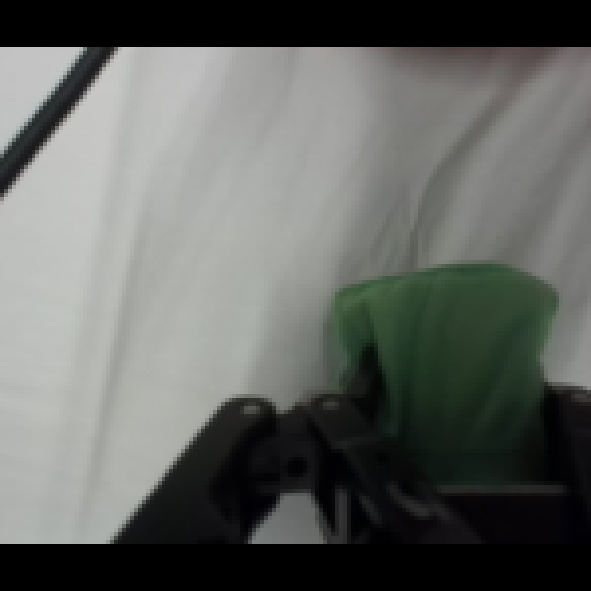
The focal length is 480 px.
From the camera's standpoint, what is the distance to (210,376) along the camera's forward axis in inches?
9.17

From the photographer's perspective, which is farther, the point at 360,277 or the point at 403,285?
the point at 360,277

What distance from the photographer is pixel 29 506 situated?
25.0 centimetres

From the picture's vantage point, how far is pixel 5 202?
23.7 cm

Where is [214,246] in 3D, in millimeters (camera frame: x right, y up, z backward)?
(-37, 23, -227)

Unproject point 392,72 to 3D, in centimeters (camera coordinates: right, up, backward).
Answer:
(4.3, 10.0, -21.0)

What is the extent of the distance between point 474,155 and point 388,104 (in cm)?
4.5

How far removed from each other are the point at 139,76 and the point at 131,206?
0.189 ft

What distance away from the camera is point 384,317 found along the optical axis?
0.473 feet

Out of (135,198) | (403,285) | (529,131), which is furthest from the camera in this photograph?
(135,198)

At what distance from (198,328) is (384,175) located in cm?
11.2

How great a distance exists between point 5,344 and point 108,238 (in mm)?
72

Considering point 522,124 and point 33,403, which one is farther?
point 33,403

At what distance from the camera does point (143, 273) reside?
232mm

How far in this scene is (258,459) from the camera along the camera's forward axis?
105mm

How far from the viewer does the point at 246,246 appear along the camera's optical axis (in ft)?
0.739

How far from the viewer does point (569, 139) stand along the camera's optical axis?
8.00 inches
